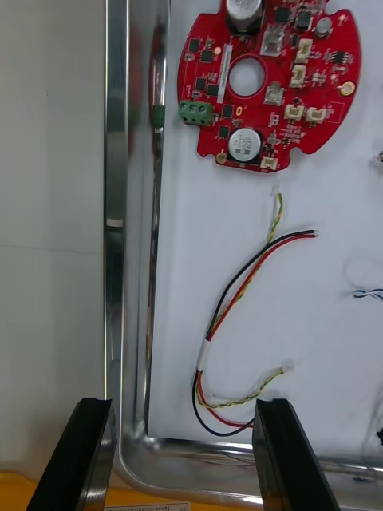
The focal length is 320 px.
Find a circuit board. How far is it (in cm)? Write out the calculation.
Position in the image: (266, 80)
Edges: (177, 86), (357, 86)
Size in pixels = 357 - 177 = 180 px
Physical size ≈ 9.0 cm
Depth = focal length · physical size / size in pixels = 320 · 9.0 / 180 = 16.0 cm
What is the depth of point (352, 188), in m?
0.178
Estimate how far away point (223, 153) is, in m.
0.173
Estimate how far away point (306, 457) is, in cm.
7.7
